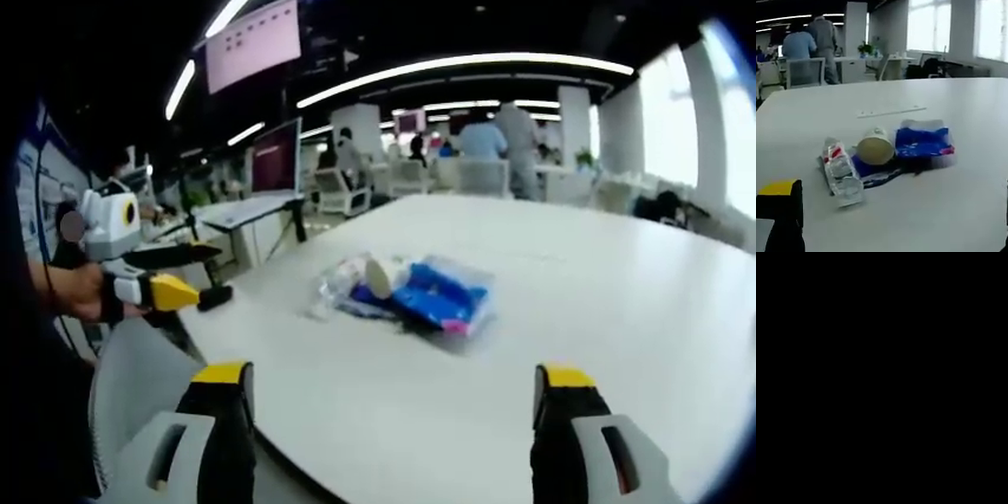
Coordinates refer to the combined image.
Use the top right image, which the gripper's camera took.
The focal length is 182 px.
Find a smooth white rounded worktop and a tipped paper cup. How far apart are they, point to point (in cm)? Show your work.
Smooth white rounded worktop: pixel (976, 173), depth ~ 35.9 cm
Tipped paper cup: pixel (876, 146), depth ~ 35.3 cm
Gap in the image plane ~ 22.7 cm
Depth gap = 35.9 - 35.3 = 0.6 cm
Straight-line distance = sqrt(gap in the image plane**2 + depth gap**2) = sqrt(22.7**2 + 0.6**2) = 22.7 cm
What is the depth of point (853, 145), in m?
0.46
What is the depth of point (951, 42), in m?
3.26
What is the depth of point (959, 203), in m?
0.28
